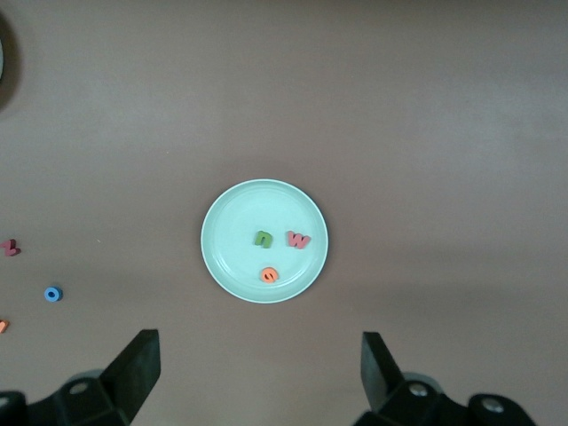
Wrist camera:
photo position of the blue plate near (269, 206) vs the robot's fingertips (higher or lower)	higher
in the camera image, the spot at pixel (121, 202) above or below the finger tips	above
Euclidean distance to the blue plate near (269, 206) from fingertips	39 centimetres
